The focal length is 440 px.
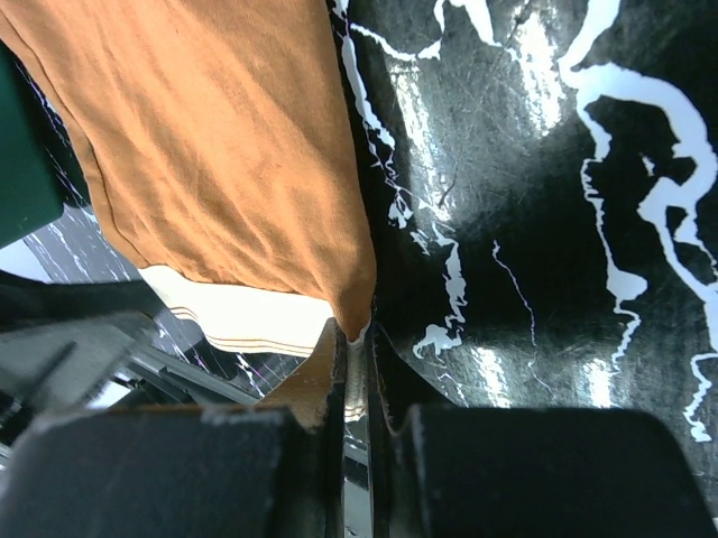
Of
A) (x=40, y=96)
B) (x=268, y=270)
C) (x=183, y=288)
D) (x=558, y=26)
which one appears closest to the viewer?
(x=558, y=26)

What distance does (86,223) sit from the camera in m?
0.323

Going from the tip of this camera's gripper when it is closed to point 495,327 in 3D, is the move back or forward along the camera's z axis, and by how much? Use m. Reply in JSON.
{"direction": "back", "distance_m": 0.035}

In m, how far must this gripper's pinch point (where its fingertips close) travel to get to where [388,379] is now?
0.056

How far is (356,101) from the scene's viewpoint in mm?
104

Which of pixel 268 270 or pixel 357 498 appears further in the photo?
pixel 357 498

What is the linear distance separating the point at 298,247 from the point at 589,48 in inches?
3.42

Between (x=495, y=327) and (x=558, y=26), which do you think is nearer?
(x=558, y=26)

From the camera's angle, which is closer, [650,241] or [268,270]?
[650,241]

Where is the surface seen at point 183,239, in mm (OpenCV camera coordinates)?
(-72, -14, 175)

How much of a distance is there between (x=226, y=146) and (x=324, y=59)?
0.044m

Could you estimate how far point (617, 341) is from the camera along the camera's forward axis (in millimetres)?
93

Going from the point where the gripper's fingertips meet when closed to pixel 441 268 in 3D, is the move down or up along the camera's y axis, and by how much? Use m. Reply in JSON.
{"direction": "up", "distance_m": 0.021}

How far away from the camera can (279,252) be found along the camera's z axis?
0.137 meters

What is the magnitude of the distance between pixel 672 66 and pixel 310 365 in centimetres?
8.6

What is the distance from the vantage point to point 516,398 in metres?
0.123

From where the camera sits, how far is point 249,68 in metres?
0.104

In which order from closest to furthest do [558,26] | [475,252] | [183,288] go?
[558,26] → [475,252] → [183,288]

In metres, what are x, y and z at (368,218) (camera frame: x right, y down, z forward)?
(0.001, -0.016, 0.124)

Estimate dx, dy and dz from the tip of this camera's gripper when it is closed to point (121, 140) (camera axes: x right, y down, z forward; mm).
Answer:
(-92, -71, 20)

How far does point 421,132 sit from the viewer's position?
97 millimetres

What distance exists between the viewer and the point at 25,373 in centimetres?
19.9

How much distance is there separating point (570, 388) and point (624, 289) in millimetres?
34

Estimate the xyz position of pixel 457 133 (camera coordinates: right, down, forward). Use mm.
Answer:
(20, -29, 91)

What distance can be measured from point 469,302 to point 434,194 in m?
0.031

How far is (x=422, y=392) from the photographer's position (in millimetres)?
86

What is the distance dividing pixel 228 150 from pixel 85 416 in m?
0.105
